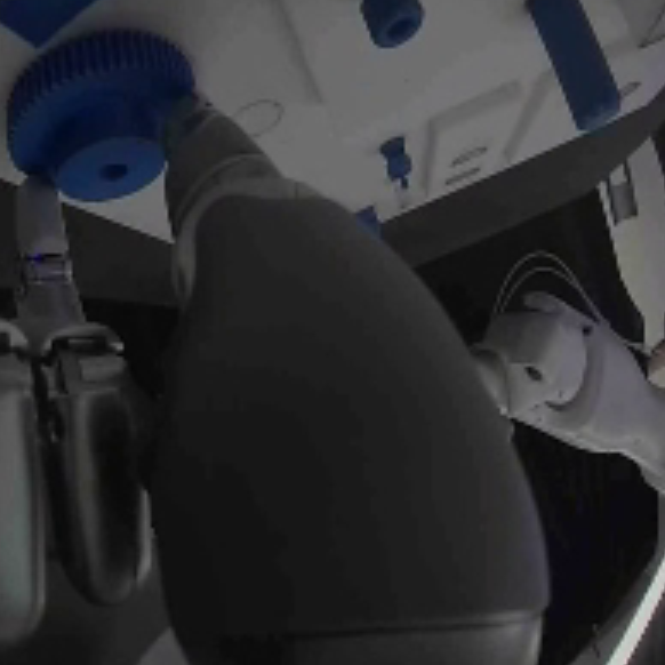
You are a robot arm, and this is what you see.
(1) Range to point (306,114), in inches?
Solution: 7.1 inches
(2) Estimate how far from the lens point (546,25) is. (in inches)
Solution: 5.1 inches
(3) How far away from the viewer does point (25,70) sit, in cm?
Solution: 9.0 centimeters
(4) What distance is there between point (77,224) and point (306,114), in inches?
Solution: 4.6 inches
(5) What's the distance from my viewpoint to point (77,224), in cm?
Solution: 19.2 centimeters
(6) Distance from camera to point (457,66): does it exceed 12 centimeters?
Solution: yep
